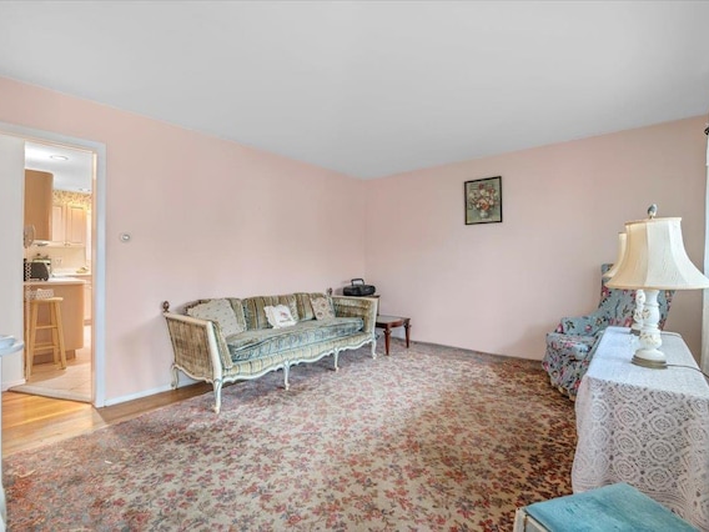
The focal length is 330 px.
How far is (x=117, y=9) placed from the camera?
1.70 metres

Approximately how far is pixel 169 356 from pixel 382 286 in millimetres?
3259

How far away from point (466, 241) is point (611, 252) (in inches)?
60.7

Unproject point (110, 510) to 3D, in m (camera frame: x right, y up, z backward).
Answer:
(-1.18, -1.18, -1.55)

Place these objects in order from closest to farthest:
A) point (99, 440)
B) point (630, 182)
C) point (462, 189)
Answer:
point (99, 440) < point (630, 182) < point (462, 189)

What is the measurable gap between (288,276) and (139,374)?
1.99m

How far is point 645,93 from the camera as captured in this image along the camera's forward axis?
2.75 m

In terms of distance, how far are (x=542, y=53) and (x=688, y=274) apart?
1589mm

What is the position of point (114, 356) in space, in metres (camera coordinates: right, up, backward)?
(-2.09, -0.78, -2.78)

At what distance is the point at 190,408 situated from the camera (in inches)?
105

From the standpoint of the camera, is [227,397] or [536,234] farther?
[536,234]

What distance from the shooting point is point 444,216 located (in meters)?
4.76

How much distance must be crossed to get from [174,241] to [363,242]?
3125mm

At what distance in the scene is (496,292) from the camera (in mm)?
4323

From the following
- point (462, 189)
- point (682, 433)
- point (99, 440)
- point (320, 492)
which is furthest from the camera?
point (462, 189)

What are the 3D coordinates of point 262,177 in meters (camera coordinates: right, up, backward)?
(-1.13, 1.08, -4.00)

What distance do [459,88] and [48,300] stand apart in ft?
15.7

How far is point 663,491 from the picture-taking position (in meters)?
1.23

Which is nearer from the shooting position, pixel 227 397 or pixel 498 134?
pixel 227 397

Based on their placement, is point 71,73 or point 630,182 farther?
point 630,182

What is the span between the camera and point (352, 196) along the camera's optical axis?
541cm

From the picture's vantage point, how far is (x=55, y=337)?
3.75 meters

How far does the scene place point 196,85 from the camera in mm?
2480
